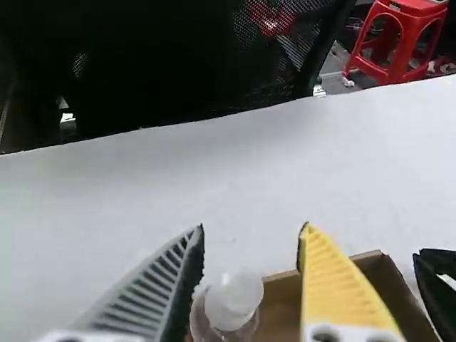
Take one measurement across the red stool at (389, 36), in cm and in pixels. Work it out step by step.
True span ≈ 30.3 cm
Edge pixels: (362, 27), (433, 51)
Span in the image = √((433 − 362)² + (51 − 27)²) = 75 px
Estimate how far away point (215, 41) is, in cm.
42.7
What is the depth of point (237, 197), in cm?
32.9
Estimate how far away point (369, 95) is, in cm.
43.4
